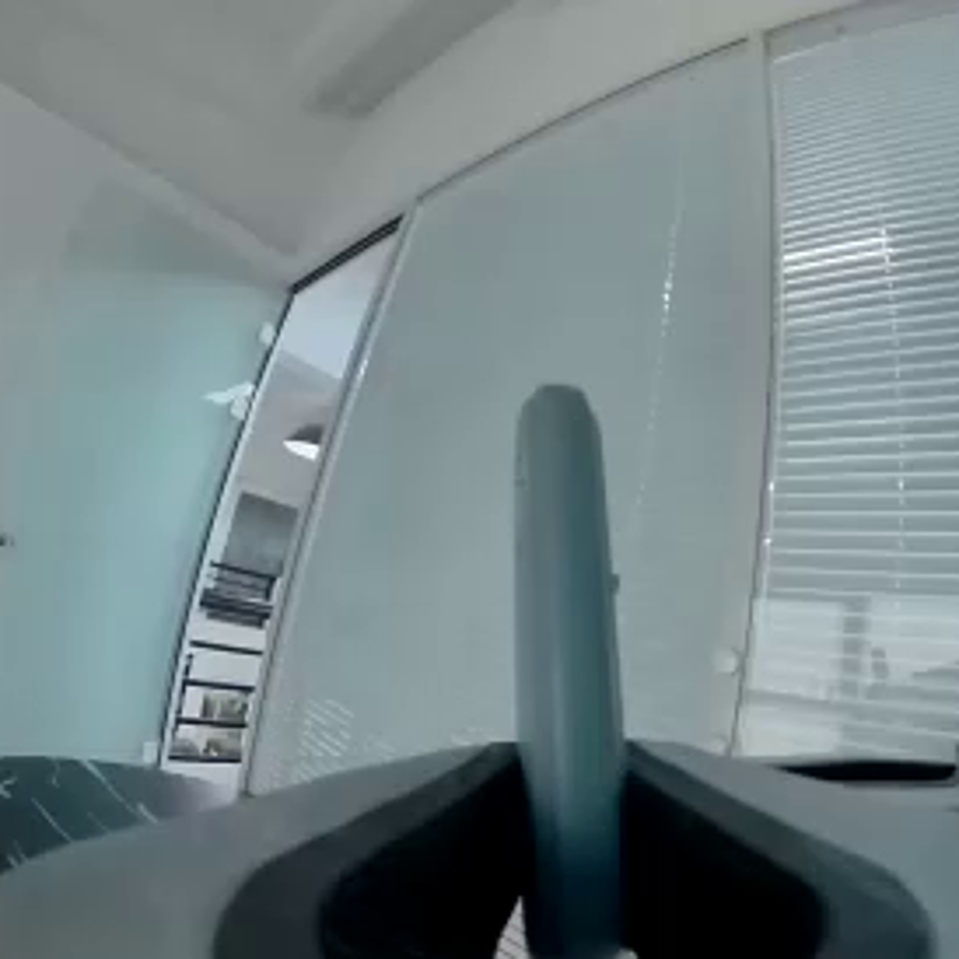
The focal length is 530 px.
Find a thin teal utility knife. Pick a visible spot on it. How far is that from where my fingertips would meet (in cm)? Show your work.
Where the fingertips would meet: at (596, 739), depth ≈ 11.0 cm
Thin teal utility knife: at (558, 663), depth ≈ 10.0 cm
Forward = object depth - fingertip depth = 10.0 - 11.0 = -1.0 cm
Right of the fingertips ≈ -0.8 cm
Down from the fingertips ≈ -2.1 cm
Total distance = √(forward² + right² + down²) = √((-1.0)² + (-0.8)² + (-2.1)²) = 2.5 cm
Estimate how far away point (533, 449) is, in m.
0.12
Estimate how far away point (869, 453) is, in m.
0.58
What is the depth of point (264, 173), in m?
2.01
